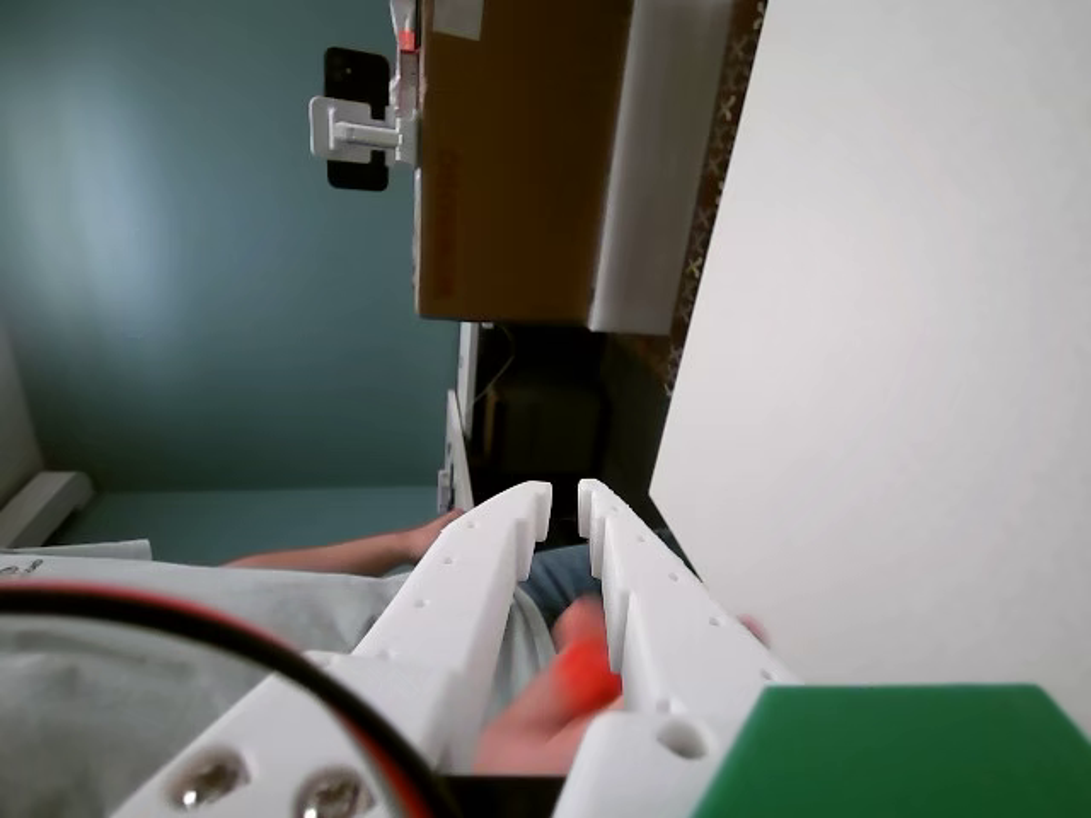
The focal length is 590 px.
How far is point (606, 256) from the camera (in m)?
0.874
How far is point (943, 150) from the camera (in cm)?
25.5
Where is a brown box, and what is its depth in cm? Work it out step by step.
Location: (517, 101)
Edge pixels: (420, 156), (608, 161)
Apparent size = √((608 - 420)² + (161 - 156)²) = 188 px
Real size ≈ 25.3 cm
Distance from the camera = focal length · real size / apparent size = 590 · 25.3 / 188 = 79.4 cm
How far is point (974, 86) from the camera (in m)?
0.239
